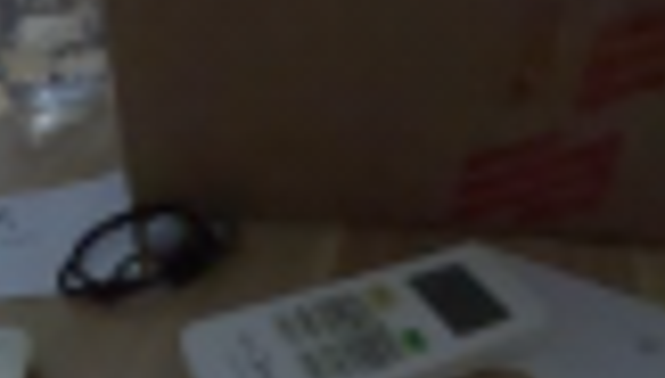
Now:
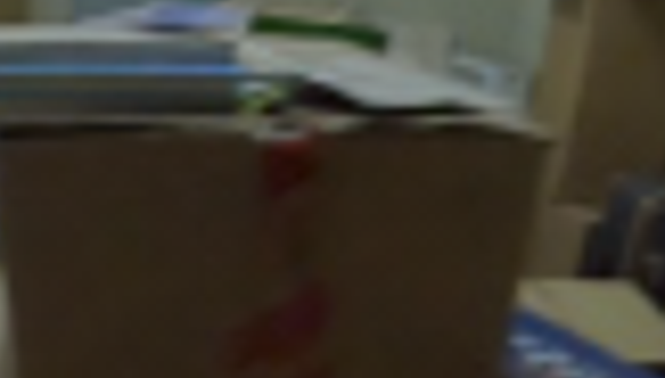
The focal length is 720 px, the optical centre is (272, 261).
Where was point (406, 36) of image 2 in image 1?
out of view
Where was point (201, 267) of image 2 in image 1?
out of view
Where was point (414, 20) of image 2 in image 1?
out of view
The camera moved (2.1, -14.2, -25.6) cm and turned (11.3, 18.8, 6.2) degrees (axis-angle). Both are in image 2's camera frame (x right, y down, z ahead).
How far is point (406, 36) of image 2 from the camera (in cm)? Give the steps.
Match in image 1: out of view, so can't triangulate
Estimated depth ≈ 357.1 cm
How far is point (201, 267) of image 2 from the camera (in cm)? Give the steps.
Match in image 1: out of view, so can't triangulate
Estimated depth ≈ 49.9 cm
